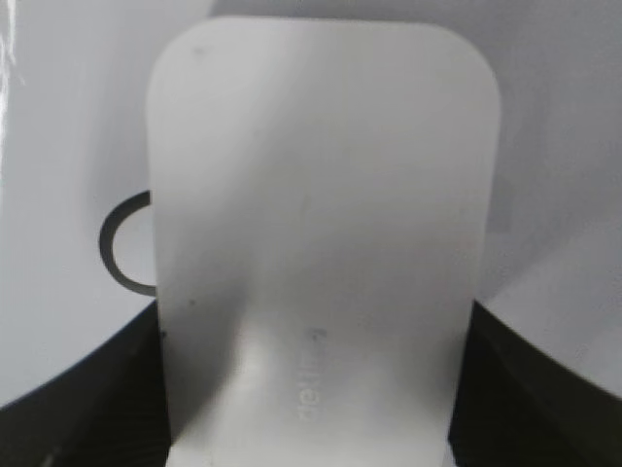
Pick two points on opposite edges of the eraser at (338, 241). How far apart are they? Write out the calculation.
Real size ≈ 5.9 cm
Edges: (155, 241), (482, 241)
Apparent size = 482 − 155 = 327 px
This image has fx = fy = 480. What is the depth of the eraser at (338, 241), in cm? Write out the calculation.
Depth = focal length × real size / apparent size = 480 × 5.9 / 327 = 8.7 cm
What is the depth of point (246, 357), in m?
0.092
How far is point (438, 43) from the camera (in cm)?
7.6
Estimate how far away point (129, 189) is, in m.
0.130
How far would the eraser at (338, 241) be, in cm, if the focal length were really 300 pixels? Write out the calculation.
Depth = focal length × real size / apparent size = 300 × 5.9 / 327 = 5.4 cm
